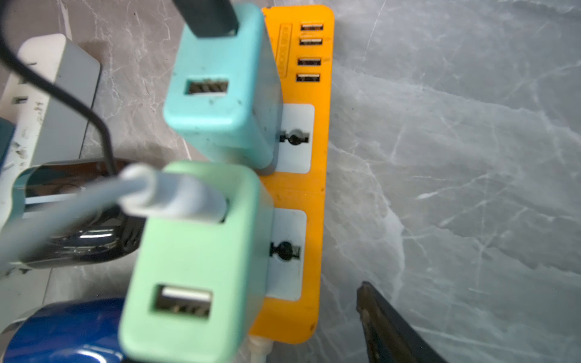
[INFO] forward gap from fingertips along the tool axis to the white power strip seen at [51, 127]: 6.9 centimetres
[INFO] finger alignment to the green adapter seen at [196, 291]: 2.1 centimetres to the left / 4.5 centimetres up
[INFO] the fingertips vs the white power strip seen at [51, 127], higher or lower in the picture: Lower
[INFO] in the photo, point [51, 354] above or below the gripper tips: Below
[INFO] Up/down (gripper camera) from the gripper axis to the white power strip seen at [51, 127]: Up
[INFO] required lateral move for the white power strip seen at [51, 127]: Left
